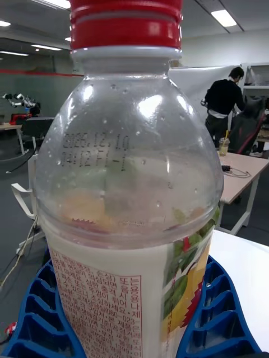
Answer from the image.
real distance the spot at (241, 38) to the spot at (54, 47): 5.37 meters
farther-by the spot at (57, 64) vs the spot at (248, 112): 4.52 meters
estimated depth of the spot at (54, 23): 5.20 meters
lens-to-spot at (54, 47) distance: 6.77 meters
the spot at (209, 20) depth from viewpoint: 4.90 meters
the spot at (241, 38) camera distance: 5.47 meters
the spot at (255, 198) depth: 2.96 meters
